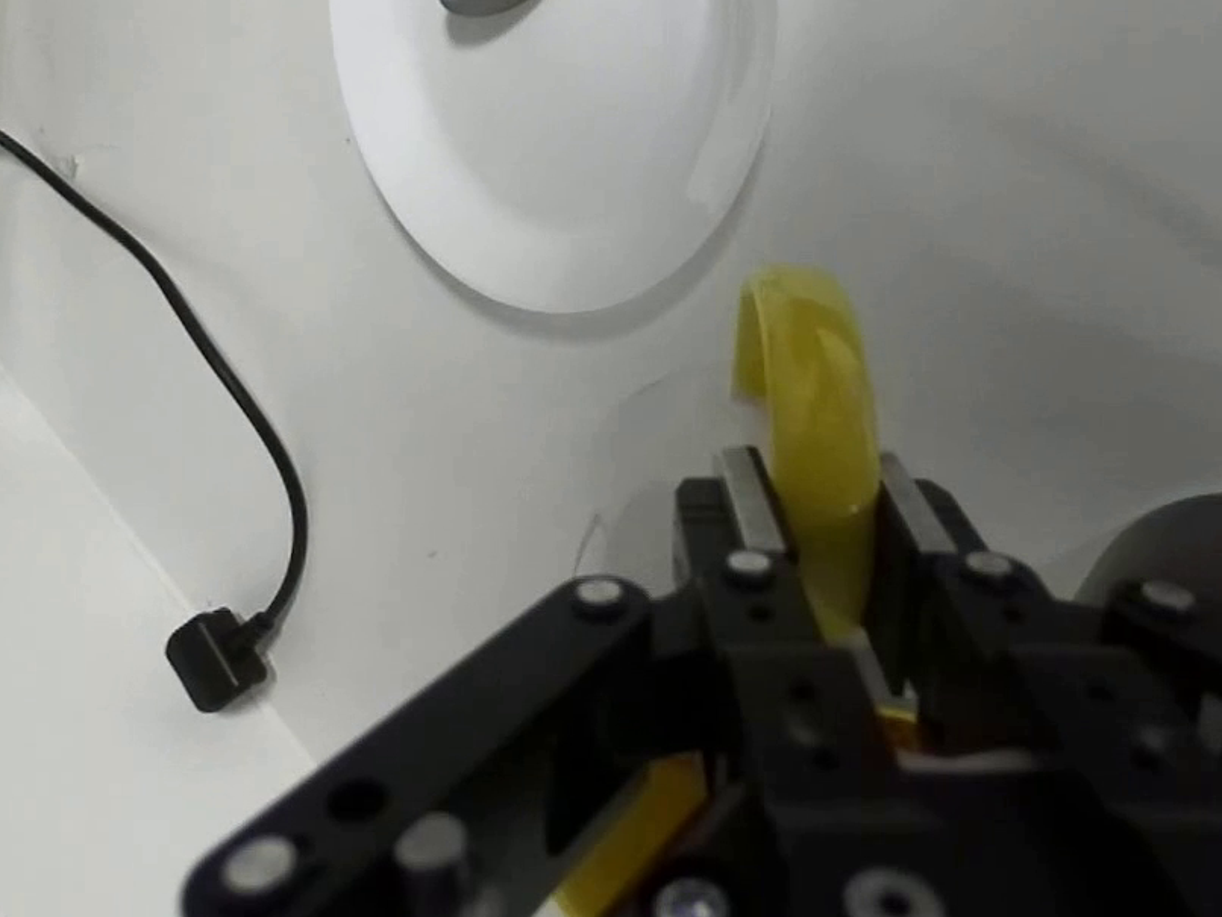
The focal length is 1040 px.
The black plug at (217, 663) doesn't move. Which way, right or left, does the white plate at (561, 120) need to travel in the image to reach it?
left
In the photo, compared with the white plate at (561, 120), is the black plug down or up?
down
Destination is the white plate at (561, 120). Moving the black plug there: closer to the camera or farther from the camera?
closer
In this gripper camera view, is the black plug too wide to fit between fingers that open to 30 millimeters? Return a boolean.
true
